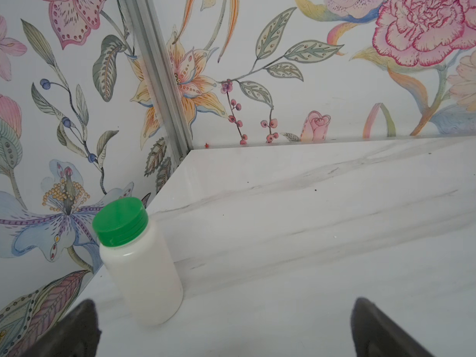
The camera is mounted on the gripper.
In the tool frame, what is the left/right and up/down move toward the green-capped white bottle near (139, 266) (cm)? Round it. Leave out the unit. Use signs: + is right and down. -7, 7
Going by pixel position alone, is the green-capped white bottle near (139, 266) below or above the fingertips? above
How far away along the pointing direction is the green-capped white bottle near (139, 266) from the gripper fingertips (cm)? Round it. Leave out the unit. 9
